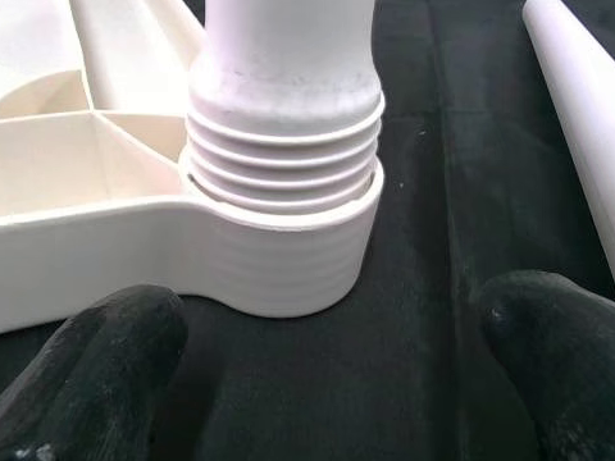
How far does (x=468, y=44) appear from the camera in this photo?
0.34 m

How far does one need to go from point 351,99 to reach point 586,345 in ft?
0.22

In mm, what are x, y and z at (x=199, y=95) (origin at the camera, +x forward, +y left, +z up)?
(114, 24, 30)

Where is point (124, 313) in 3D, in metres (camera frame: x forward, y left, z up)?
(0.079, 0.028, -0.013)

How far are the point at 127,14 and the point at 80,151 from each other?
0.581ft

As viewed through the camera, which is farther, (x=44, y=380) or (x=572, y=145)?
(x=572, y=145)

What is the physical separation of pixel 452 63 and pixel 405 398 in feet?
0.77

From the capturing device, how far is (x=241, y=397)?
12.9 cm

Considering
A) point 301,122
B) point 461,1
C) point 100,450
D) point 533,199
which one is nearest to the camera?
point 100,450

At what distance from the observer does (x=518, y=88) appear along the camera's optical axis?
0.28 m

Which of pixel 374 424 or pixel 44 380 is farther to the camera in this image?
pixel 374 424

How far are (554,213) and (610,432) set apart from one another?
14.3 cm

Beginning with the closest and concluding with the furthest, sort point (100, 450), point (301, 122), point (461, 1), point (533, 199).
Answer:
point (100, 450), point (301, 122), point (533, 199), point (461, 1)

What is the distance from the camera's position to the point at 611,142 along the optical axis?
0.18 m

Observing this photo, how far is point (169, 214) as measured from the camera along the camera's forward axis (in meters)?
0.12

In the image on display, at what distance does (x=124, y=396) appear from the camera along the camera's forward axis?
0.07 metres

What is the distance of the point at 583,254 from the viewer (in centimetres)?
17.6

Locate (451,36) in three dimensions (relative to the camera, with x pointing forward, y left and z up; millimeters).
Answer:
(348, -95, 128)

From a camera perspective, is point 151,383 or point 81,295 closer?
point 151,383

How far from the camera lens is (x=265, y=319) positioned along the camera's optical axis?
0.15 m

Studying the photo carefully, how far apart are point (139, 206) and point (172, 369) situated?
0.04 m

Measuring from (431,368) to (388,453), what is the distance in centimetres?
2.7

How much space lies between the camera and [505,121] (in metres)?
0.25
